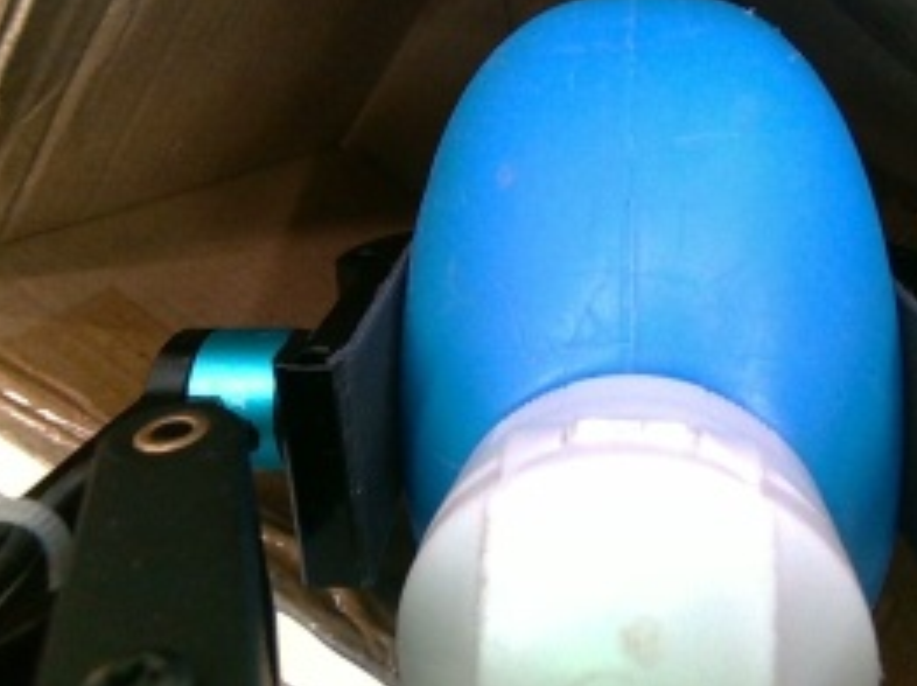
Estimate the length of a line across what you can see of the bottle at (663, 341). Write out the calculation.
Actual span ≈ 5.5 cm
Edge pixels: (404, 341), (894, 341)
Span in pixels = 894 − 404 = 490 px
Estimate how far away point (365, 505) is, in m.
0.08
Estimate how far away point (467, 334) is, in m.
0.08
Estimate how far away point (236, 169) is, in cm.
16.8
